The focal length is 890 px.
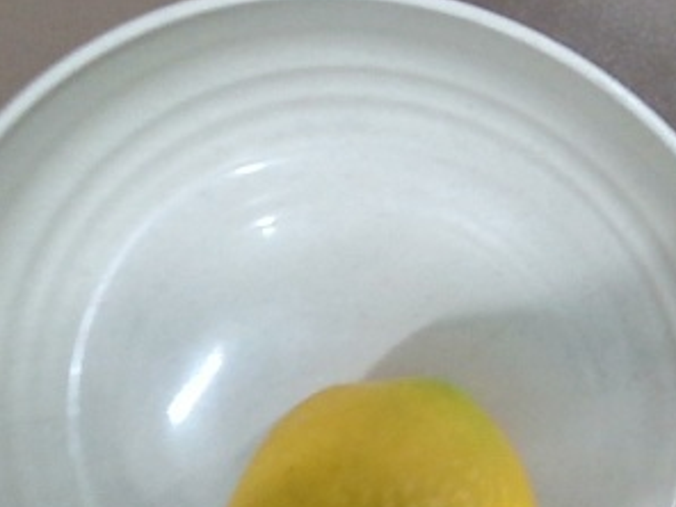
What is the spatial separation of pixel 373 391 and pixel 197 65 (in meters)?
0.077

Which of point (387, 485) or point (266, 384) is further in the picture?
point (266, 384)

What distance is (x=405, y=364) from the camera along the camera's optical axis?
20.1 centimetres

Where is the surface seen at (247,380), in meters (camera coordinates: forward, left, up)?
(0.210, 0.021, -0.030)

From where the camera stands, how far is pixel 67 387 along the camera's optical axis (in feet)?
0.709

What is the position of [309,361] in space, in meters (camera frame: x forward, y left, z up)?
(0.206, 0.006, -0.025)

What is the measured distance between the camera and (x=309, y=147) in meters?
0.199

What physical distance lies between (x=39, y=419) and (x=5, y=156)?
61 millimetres

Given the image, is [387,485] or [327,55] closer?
[387,485]

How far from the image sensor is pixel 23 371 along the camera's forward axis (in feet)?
0.703

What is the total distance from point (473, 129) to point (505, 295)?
0.037 meters

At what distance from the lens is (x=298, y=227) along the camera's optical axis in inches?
8.02

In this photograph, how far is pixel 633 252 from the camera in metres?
0.183

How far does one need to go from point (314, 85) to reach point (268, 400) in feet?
0.236

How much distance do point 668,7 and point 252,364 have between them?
12.2cm

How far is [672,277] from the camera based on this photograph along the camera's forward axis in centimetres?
17.9

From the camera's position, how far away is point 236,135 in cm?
20.1

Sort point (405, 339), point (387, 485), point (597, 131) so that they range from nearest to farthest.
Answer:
point (387, 485) < point (597, 131) < point (405, 339)

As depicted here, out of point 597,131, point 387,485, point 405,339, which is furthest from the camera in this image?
point 405,339

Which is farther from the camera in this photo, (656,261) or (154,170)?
(154,170)

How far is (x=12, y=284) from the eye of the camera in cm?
21.0

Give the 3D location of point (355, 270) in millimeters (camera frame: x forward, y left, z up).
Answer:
(202, -4, -4)

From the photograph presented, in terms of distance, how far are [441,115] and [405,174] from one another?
16mm
